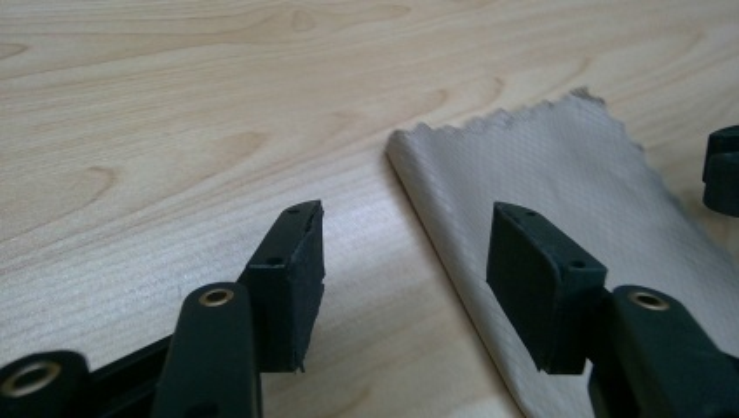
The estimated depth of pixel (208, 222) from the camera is 12.2 cm.
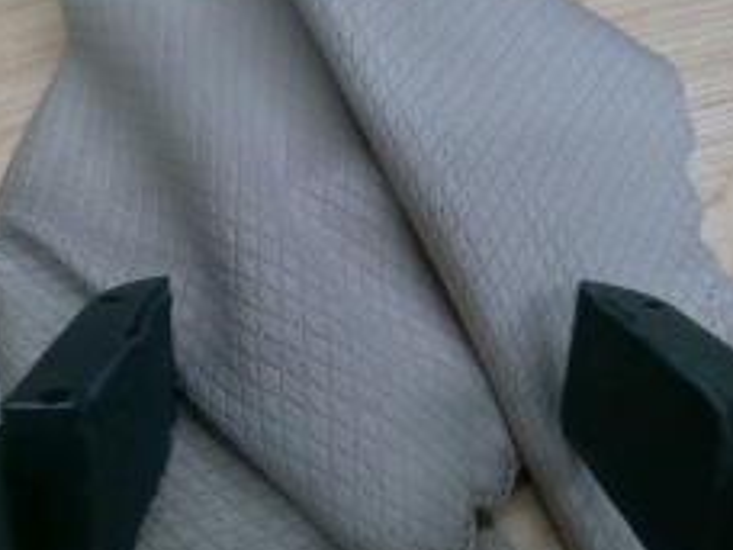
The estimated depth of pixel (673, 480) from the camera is 7.3 cm.
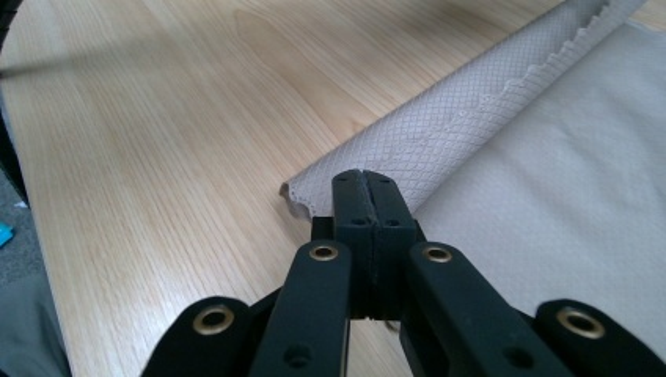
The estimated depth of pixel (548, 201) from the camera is 14.4 cm.
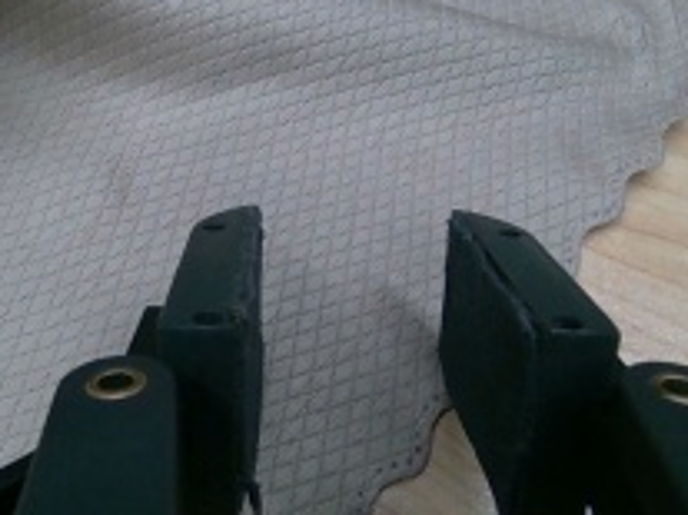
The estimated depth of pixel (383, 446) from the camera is 10.4 cm.
